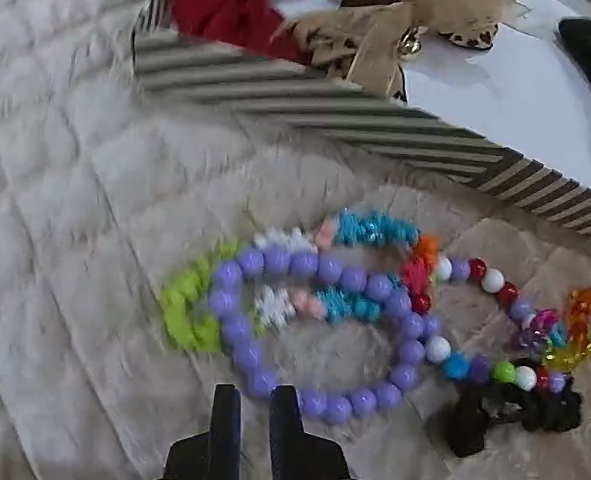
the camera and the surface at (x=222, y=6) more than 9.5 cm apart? Yep.
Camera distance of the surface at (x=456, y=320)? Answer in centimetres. ~17.7 cm.
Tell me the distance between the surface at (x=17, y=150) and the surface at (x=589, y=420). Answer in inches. ~10.6 in.
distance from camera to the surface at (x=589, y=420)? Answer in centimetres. ~17.7 cm.
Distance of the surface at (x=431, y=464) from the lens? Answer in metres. ~0.152 m.
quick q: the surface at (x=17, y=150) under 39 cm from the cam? Yep.
